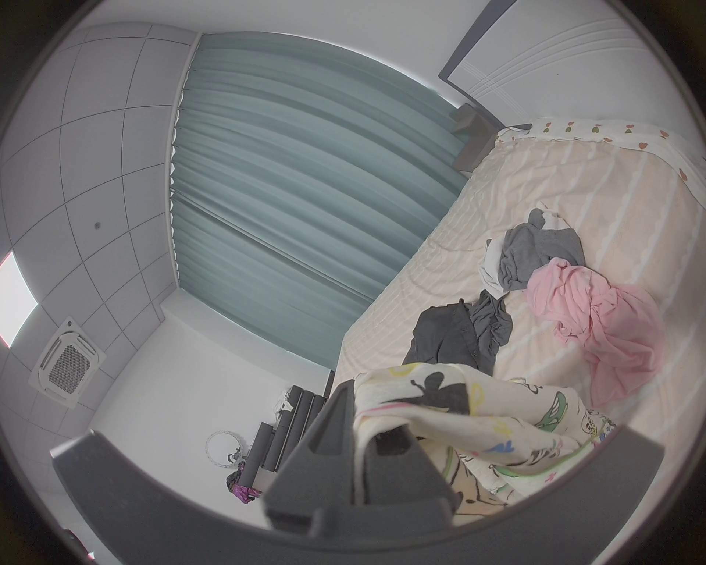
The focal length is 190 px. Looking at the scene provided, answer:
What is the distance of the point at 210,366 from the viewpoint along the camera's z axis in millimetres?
2240

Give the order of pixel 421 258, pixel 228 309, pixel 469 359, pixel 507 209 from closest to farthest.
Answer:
1. pixel 469 359
2. pixel 507 209
3. pixel 421 258
4. pixel 228 309

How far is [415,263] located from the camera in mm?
1106

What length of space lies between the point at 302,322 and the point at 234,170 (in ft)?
5.848

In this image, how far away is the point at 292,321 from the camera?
2318 millimetres

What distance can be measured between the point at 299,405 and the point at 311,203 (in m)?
2.519

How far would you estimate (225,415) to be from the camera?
194.3 cm

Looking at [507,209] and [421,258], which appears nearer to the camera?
[507,209]

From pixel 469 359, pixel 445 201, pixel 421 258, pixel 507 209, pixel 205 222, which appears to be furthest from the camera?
pixel 205 222

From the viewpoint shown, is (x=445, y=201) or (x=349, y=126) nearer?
(x=349, y=126)

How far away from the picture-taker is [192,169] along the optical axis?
1.340 m

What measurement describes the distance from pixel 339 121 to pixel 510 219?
121.5cm

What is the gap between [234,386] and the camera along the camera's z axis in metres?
2.249

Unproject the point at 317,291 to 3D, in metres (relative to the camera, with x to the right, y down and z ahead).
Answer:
(-0.359, 0.101, 1.935)

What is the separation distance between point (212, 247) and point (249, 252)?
550mm

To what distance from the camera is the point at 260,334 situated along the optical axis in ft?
8.705

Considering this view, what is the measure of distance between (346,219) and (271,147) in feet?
2.684

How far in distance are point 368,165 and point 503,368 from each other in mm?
1344

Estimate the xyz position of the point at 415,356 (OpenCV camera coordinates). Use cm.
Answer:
(20.5, 24.2, 57.7)

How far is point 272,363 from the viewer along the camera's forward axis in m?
2.531

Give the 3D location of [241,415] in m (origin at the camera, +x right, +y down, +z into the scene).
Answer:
(-1.522, 1.837, 2.045)

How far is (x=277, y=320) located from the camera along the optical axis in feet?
7.790

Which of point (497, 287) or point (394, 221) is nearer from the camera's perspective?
point (497, 287)
